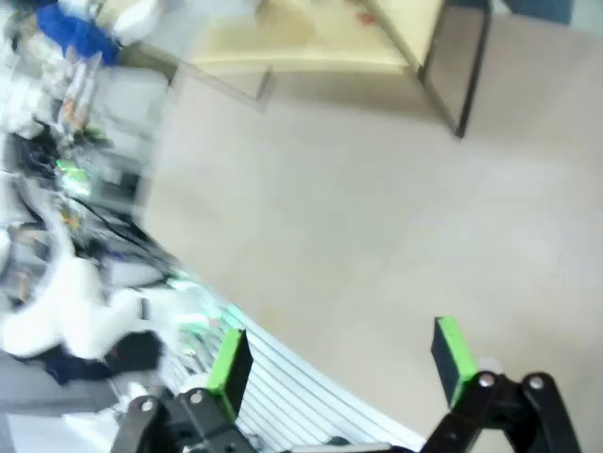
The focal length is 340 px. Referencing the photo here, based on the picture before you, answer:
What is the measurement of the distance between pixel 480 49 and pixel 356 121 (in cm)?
21.3

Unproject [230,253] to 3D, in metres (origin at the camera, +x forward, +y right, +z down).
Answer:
(0.644, -0.122, 0.033)

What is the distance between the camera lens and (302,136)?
551 millimetres

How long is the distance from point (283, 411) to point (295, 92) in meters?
0.645

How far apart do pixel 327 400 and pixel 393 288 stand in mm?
321

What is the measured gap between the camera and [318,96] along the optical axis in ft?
1.755

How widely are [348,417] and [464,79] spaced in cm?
59.4

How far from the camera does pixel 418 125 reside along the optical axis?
0.422 meters

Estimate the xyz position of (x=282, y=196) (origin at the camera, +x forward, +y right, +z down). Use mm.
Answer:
(569, -21, -66)

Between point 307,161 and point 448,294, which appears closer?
point 448,294

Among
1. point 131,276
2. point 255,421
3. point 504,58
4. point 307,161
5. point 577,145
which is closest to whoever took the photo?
point 577,145

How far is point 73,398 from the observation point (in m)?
2.489

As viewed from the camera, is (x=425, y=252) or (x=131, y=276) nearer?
(x=425, y=252)

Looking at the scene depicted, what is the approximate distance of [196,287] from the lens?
0.903m

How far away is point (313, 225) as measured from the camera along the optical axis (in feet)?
1.718

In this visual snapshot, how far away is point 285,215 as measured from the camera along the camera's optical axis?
56.0 centimetres

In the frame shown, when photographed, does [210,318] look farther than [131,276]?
No

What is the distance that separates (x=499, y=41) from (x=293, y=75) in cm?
35.9

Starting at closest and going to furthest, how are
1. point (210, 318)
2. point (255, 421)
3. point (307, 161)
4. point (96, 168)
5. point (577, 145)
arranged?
point (577, 145) → point (307, 161) → point (255, 421) → point (210, 318) → point (96, 168)

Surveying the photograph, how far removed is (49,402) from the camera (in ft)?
7.601

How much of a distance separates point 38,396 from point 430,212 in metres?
3.474

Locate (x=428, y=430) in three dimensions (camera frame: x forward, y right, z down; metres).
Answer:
(0.369, 0.172, 0.250)

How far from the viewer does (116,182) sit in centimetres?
201.3
